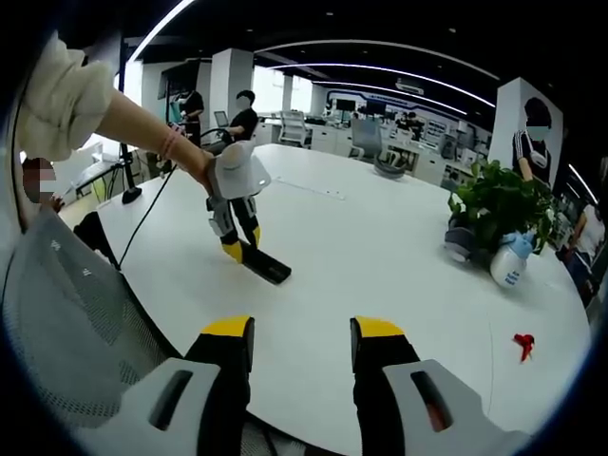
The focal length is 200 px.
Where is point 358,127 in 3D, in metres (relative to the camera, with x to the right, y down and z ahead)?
(0.676, -1.201, 2.115)

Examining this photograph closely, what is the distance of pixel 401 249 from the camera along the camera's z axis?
1.371 feet

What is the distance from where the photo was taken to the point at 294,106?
497.9 cm

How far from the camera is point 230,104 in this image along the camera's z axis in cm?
332.6

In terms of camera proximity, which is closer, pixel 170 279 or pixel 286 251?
pixel 170 279

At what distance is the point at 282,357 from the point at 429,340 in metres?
0.223

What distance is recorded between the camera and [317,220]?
498mm

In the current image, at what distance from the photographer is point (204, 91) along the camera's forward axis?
3144 millimetres

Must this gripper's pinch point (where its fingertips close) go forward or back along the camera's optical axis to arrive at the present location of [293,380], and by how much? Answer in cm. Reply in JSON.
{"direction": "forward", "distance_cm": 5.9}

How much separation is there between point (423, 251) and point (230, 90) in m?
4.329

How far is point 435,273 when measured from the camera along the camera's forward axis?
1.158 feet

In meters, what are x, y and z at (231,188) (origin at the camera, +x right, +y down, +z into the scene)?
(-0.095, -0.052, 0.252)

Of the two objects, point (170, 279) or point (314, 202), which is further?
point (314, 202)

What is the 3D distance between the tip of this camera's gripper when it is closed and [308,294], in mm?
185

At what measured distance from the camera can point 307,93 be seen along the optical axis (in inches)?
193.43

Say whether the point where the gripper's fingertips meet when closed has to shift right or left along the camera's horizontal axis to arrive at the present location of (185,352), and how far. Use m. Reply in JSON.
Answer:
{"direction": "left", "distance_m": 0.165}

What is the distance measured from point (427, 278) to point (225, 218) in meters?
0.398

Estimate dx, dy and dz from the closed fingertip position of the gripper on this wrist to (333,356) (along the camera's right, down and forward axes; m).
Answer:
(0.030, 0.112, 0.089)

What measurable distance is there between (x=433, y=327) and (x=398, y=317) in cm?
7.0

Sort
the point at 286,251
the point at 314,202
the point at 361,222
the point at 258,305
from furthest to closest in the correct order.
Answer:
the point at 314,202 → the point at 361,222 → the point at 286,251 → the point at 258,305

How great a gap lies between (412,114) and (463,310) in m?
5.881

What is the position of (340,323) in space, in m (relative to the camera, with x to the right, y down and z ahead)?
(0.056, 0.139, 0.262)

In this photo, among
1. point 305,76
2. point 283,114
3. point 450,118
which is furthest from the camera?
point 305,76

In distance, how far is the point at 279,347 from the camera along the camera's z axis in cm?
22.5

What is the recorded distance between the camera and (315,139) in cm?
278.8

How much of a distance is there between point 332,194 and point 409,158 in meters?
2.263

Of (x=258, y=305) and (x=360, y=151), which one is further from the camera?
(x=360, y=151)
